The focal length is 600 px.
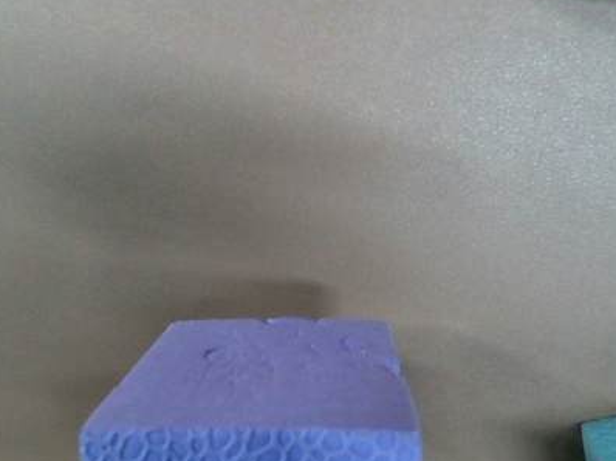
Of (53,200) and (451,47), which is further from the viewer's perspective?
(53,200)

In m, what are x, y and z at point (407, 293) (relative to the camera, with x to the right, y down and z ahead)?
(0.032, 0.020, 0.191)

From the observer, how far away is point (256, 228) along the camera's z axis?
7.59 inches

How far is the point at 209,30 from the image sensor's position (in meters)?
0.183

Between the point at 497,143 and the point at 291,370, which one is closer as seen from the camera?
the point at 291,370

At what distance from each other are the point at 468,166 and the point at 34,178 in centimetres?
13.9

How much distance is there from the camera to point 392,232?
0.189m

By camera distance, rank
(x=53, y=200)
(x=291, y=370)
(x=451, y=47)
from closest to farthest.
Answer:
1. (x=291, y=370)
2. (x=451, y=47)
3. (x=53, y=200)

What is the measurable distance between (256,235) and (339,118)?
46 mm

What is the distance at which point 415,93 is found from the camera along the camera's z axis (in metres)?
0.181

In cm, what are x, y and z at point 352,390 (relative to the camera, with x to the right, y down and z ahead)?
(0.9, 3.1, 11.7)

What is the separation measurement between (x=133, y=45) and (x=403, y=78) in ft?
0.274

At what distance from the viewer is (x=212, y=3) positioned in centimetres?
18.2

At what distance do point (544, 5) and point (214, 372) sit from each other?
5.44 inches

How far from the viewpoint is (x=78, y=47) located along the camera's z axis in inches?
7.41

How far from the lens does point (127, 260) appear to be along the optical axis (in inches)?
7.83

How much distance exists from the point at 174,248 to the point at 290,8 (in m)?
0.084

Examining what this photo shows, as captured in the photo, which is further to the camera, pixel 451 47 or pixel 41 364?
pixel 41 364

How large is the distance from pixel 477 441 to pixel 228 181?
118 millimetres

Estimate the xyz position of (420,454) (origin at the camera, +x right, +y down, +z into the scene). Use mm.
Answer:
(19, 39, 102)

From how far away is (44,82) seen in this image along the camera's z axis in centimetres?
19.1

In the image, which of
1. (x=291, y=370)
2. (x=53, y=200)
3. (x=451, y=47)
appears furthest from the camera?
(x=53, y=200)

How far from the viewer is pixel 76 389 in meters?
0.209
